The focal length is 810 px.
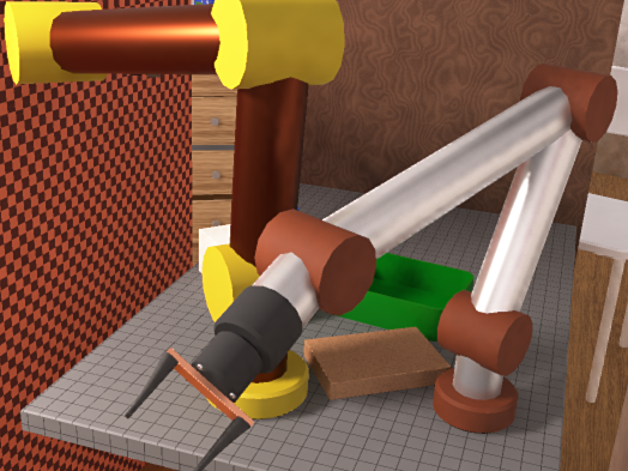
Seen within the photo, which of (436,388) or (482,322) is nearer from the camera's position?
(482,322)

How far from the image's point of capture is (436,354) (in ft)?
3.465

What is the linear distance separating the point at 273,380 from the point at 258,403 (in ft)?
0.127

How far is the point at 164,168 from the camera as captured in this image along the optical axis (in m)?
1.731

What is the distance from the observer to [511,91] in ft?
5.094

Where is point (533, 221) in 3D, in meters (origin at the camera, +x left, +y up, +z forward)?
(-0.248, 0.016, 0.901)

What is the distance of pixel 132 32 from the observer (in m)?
0.881

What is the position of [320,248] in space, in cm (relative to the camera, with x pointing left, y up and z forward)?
(-0.6, -1.1, 69.6)

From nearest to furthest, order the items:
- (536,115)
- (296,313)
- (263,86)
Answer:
1. (296,313)
2. (263,86)
3. (536,115)

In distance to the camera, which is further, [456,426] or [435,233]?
[435,233]

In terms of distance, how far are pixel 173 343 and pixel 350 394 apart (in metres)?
0.263

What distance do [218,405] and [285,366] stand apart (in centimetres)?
33.6

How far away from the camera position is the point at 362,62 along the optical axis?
1.627 metres

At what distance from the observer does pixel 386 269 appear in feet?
4.272

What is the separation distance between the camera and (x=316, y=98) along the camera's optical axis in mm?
1684

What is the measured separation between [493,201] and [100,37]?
961mm

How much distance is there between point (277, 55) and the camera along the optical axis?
2.539ft
